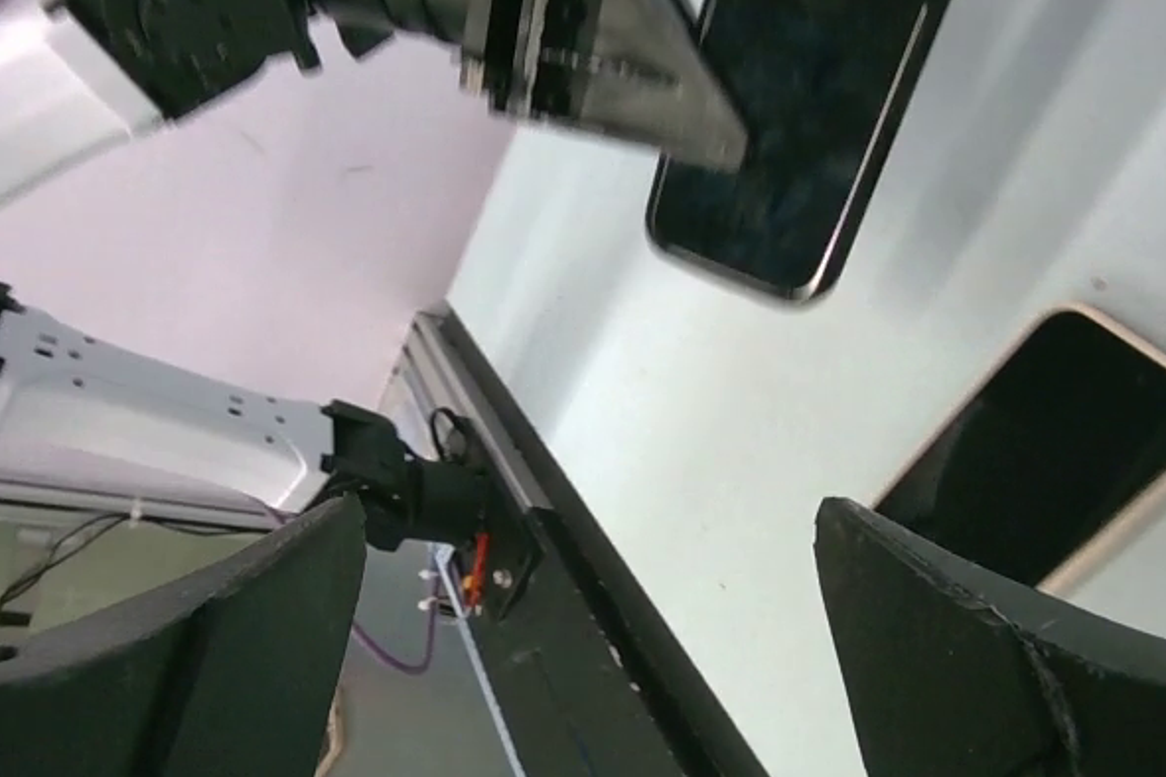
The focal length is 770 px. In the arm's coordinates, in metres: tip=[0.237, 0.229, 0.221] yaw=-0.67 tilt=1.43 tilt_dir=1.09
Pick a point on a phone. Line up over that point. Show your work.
Phone: pixel (817, 32)
Going straight down, the gripper lands at: (1079, 625)
Gap right in the picture ≈ 0.024 m (measured parallel to the ground, though from here the point appears left of the landing spot)
Gap up in the picture ≈ 0.166 m
Picture right, in the arm's axes = (cos(yaw), sin(yaw)) = (cos(-0.67), sin(-0.67)) = (0.784, -0.621)
Picture up, in the arm's axes = (-sin(yaw), cos(yaw)) = (0.621, 0.784)
Move = gap right * picture right + gap up * picture up = 0.024 * (0.784, -0.621) + 0.166 * (0.621, 0.784) = (0.122, 0.115) m
Goal = tip + move = (0.237, 0.229) + (0.122, 0.115) = (0.359, 0.344) m
Length of the move = sqrt(0.122^2 + 0.115^2) = 0.168 m
Lined up before the move (within 0.02 m)? 0.168 >= 0.02, so no
